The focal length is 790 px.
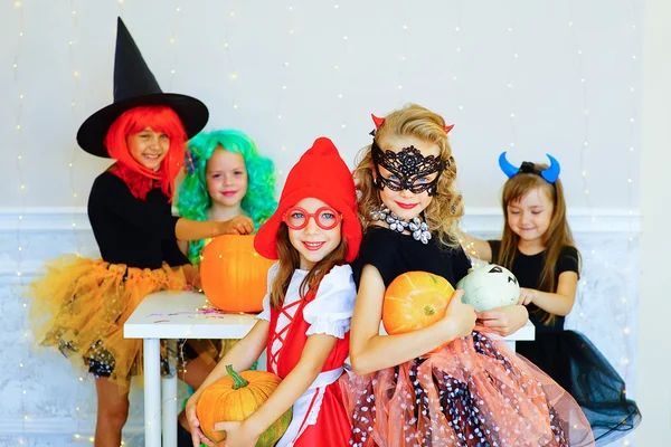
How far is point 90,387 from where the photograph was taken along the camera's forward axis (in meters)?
3.45

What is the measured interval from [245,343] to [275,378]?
0.62ft

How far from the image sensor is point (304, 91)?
3.40 m

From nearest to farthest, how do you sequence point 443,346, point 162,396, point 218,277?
point 443,346
point 218,277
point 162,396

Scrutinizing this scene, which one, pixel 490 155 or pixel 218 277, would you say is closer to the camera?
pixel 218 277

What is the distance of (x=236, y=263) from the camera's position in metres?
2.58

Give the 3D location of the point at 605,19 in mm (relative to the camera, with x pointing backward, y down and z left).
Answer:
(-3420, -888, -1175)

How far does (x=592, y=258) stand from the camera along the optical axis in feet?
11.5

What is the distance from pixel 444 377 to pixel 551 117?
186 cm

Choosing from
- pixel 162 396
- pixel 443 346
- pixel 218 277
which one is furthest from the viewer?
pixel 162 396

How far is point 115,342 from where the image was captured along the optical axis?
9.10 ft

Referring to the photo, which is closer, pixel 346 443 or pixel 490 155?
pixel 346 443

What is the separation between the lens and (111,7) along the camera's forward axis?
332 centimetres

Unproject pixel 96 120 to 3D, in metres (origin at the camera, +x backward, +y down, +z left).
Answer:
(-2.91, -0.38, 0.89)

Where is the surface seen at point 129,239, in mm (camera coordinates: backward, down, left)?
(-2965, 61, 779)

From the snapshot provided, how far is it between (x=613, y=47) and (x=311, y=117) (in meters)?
1.35

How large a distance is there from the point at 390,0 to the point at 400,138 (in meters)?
1.55

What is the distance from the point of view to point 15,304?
3.41 meters

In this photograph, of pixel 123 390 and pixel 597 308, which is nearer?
pixel 123 390

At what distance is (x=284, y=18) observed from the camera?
3371mm

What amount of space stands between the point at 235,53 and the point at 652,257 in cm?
205

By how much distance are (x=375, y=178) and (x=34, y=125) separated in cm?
192

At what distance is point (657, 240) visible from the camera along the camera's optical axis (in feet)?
11.5
